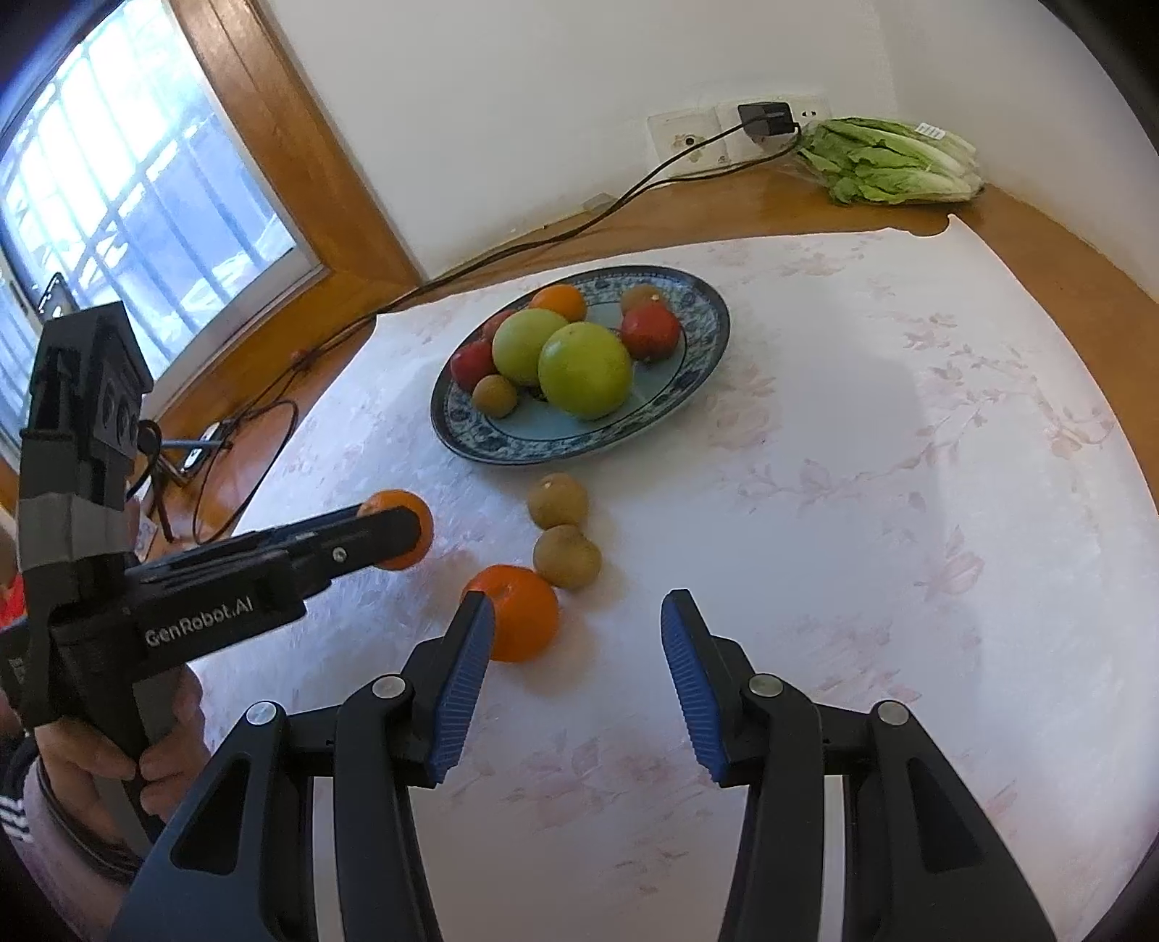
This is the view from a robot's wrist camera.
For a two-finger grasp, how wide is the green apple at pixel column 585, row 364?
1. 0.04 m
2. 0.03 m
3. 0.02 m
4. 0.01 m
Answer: 1. 0.04 m
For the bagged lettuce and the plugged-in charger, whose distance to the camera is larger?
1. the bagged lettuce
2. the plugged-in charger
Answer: 2. the plugged-in charger
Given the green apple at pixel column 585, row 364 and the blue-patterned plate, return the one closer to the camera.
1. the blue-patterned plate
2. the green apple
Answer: 2. the green apple
